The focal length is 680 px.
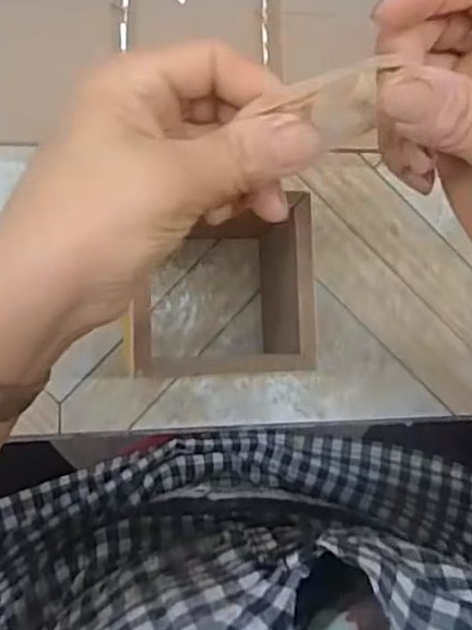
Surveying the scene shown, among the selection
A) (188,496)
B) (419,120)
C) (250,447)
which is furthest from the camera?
(250,447)

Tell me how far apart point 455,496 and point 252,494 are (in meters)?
0.162

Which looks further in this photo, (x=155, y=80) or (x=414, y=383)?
(x=414, y=383)

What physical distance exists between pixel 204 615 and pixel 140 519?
8.37 inches

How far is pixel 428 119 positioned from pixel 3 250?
13.9cm

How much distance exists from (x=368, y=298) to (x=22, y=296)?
262mm

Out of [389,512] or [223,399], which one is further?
[389,512]

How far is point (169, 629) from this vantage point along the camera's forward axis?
268mm

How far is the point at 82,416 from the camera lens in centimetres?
39.2

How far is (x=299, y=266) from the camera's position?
1.087 feet

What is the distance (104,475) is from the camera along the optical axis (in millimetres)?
527

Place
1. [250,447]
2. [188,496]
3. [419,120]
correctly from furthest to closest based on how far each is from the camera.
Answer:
[250,447], [188,496], [419,120]

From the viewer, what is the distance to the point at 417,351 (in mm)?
432

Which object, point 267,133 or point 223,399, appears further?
point 223,399

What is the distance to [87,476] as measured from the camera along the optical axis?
523mm

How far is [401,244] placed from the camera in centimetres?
43.7

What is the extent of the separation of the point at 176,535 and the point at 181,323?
16.5cm

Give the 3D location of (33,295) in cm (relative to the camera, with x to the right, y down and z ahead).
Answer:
(-6.3, -0.6, 21.2)

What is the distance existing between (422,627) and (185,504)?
26.5 cm

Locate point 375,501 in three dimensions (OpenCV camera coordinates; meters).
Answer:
(0.109, 0.147, 0.542)

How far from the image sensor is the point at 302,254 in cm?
33.2

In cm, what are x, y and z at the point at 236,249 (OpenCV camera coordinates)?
(0.0, -4.0, 41.3)

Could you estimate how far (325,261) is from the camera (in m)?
0.421
